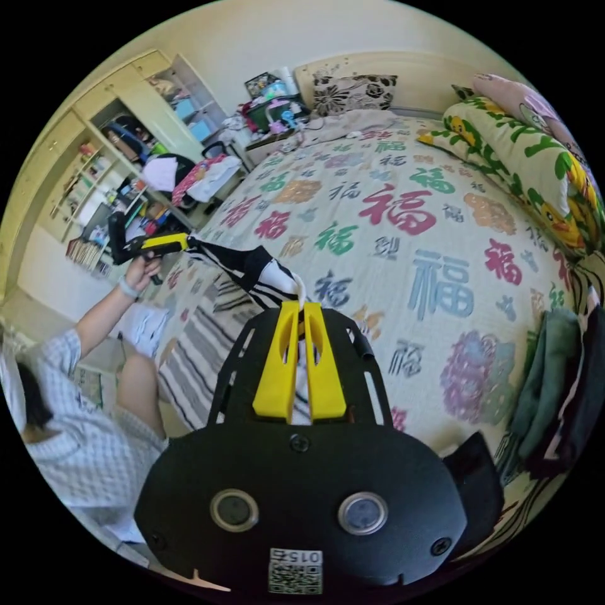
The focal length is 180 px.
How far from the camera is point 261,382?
6.9 cm

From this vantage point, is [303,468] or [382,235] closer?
[303,468]

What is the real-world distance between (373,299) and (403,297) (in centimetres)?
6.3

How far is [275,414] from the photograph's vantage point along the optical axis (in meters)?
0.058

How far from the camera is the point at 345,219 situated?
45.8cm

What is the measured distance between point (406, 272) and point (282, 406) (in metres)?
0.377

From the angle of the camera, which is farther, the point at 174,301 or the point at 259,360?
the point at 174,301

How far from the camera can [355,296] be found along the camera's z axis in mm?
362

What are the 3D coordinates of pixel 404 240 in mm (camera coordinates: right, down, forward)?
(243, -164, 366)

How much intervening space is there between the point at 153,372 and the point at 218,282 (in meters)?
0.481

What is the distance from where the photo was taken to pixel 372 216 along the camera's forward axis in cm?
43.0

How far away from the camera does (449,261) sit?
305mm

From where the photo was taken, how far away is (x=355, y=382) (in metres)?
0.068

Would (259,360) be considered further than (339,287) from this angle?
No

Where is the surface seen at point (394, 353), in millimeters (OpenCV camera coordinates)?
(168, 81, 292)

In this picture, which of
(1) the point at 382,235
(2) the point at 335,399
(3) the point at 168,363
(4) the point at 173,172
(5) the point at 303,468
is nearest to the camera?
(5) the point at 303,468

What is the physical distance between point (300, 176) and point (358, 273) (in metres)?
0.623

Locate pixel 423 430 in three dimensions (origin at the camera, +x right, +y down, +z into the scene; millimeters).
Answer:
(208, 209, 220)

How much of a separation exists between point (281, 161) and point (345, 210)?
78.4 centimetres

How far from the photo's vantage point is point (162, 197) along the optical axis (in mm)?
1529

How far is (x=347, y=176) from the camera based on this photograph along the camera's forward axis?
0.556m

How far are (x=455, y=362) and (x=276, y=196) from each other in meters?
0.816

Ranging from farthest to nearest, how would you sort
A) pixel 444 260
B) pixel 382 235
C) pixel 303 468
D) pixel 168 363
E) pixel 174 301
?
1. pixel 174 301
2. pixel 168 363
3. pixel 382 235
4. pixel 444 260
5. pixel 303 468
